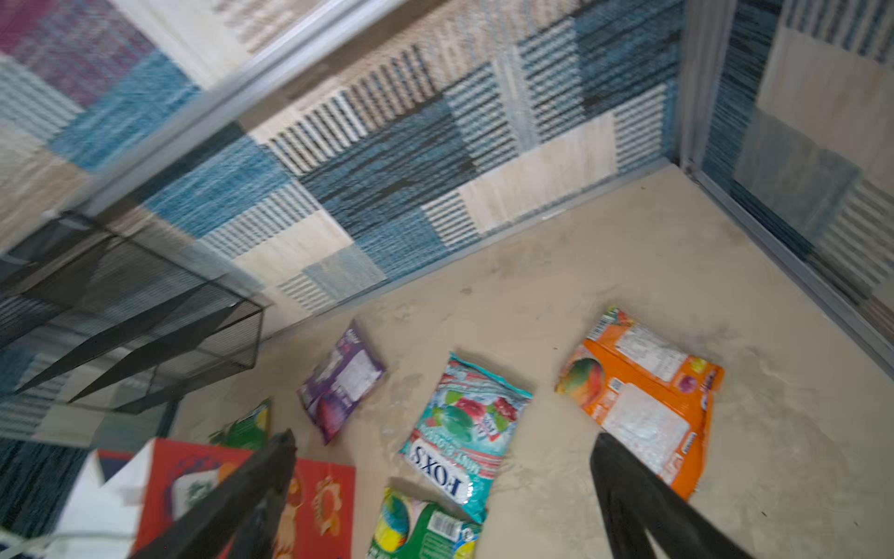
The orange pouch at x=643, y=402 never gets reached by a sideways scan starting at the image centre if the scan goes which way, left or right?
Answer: Left.
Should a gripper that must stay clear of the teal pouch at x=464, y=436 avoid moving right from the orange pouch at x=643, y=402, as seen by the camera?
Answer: No.
